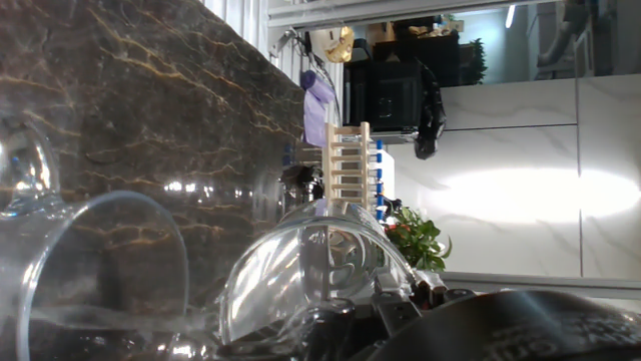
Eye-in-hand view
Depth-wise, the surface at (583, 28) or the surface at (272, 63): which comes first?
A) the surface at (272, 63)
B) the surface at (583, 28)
A
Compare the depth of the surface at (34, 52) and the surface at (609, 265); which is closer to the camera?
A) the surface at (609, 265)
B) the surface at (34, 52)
B
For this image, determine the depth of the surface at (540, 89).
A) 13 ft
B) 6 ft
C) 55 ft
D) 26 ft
A
